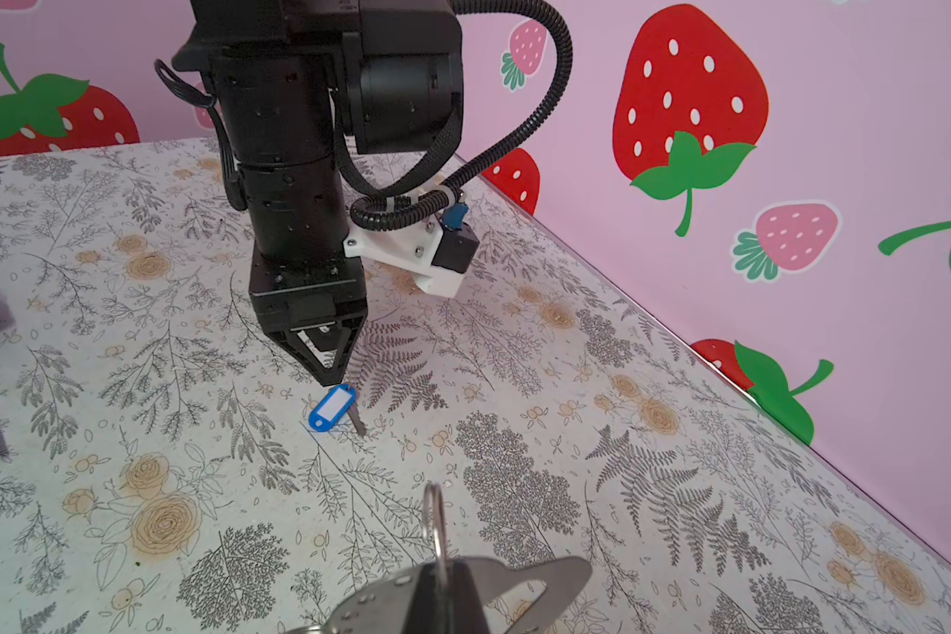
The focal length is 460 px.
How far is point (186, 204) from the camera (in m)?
0.539
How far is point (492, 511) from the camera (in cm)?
35.5
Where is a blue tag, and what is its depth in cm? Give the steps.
Location: (332, 407)
Opposite edges: (313, 430), (351, 386)
Size in the image = sqrt((351 - 313)^2 + (430 - 386)^2) = 58 px
True size: about 4.7 cm
Distance from the camera = focal length * true size / size in the image = 460 * 4.7 / 58 = 37.3 cm
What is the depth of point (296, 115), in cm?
23.2
